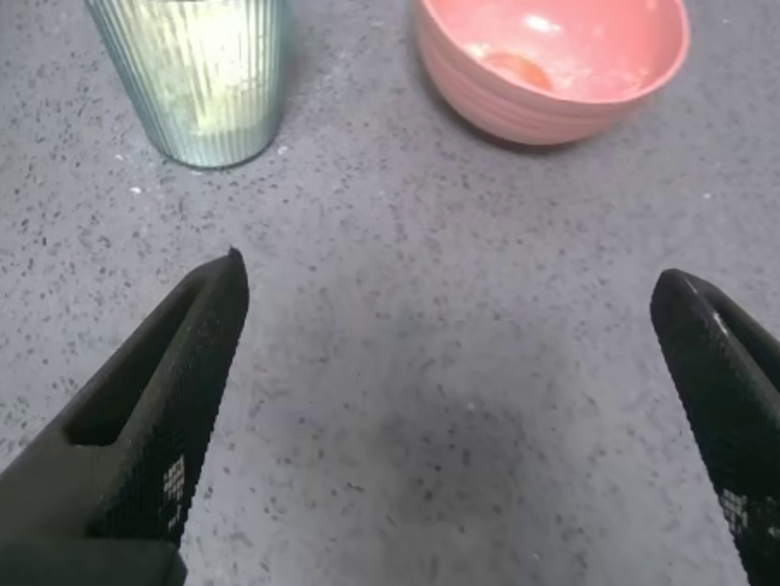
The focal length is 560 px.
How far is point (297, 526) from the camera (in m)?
0.23
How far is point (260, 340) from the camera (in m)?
0.26
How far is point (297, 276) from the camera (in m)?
0.28
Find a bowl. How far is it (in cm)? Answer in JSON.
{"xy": [546, 59], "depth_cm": 35.5}
